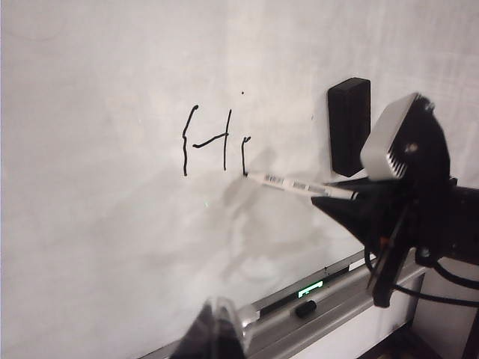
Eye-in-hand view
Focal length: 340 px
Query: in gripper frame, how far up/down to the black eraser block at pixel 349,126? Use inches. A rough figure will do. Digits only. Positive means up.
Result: -3
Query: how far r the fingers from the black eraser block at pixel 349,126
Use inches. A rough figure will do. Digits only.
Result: 15
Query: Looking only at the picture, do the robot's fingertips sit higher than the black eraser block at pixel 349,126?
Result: no
